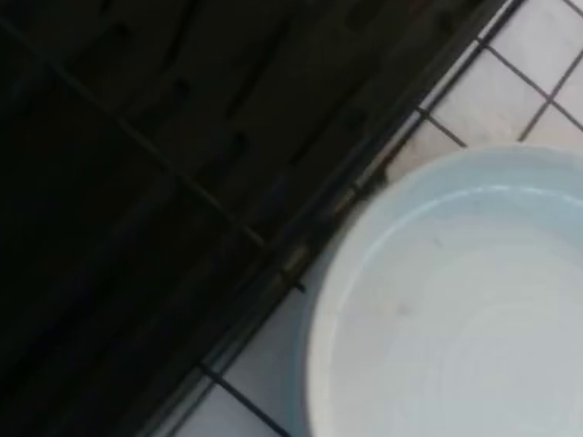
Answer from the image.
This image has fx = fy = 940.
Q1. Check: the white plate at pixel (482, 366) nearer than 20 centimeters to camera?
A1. Nope.

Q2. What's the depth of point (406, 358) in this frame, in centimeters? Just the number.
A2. 37.2

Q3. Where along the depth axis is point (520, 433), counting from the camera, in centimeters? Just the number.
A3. 37.9

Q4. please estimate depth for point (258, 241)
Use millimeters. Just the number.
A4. 366

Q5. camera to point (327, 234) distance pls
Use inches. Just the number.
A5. 15.3

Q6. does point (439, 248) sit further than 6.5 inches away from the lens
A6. Yep.

